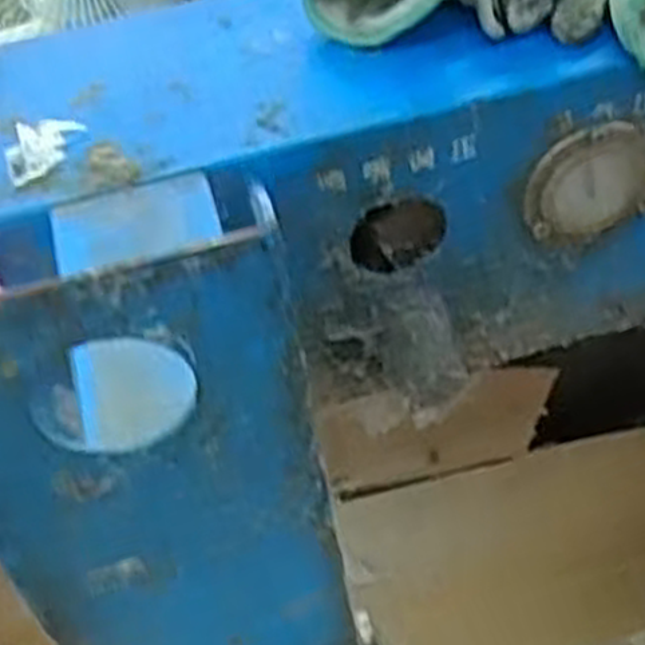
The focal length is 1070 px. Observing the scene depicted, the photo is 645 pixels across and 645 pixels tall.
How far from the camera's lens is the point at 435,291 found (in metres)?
0.447

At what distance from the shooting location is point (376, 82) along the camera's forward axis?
40.4 centimetres

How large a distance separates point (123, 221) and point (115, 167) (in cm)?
3.2

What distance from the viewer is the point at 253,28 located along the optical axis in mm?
436

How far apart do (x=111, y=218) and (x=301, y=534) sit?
18.9 cm

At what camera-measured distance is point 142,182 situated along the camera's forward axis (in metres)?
0.377

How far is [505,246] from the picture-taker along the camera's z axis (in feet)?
1.456

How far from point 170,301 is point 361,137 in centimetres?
24.7

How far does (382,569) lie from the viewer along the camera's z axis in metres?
0.686

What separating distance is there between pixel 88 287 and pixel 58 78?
0.968 feet

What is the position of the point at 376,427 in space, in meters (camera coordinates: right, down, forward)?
(0.026, 0.050, 0.506)

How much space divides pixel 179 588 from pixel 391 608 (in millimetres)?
514

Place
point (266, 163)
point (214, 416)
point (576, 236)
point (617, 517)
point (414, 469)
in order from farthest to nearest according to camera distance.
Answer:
1. point (617, 517)
2. point (414, 469)
3. point (576, 236)
4. point (266, 163)
5. point (214, 416)

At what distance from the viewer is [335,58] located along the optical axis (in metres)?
0.414

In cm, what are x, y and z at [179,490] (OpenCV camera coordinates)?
(-2.4, 2.9, 18.4)

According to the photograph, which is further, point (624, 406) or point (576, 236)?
point (624, 406)

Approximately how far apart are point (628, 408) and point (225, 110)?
1.334 feet

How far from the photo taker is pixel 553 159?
41.8 centimetres

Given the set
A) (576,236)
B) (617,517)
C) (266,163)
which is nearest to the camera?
(266,163)

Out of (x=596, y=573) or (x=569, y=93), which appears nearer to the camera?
(x=569, y=93)

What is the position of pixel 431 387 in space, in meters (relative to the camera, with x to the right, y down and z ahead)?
(0.044, 0.026, 0.429)

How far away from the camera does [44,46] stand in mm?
440

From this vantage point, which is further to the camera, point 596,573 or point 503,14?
point 596,573
